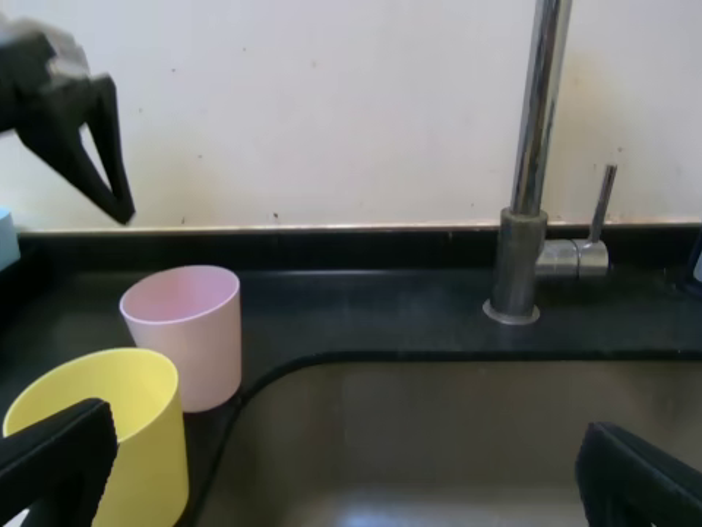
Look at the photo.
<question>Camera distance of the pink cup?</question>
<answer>29.8cm</answer>
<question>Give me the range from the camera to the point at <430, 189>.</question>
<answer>48.3cm</answer>
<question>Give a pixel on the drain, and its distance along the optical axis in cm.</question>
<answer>This image doesn't seem to have a drain in it.</answer>
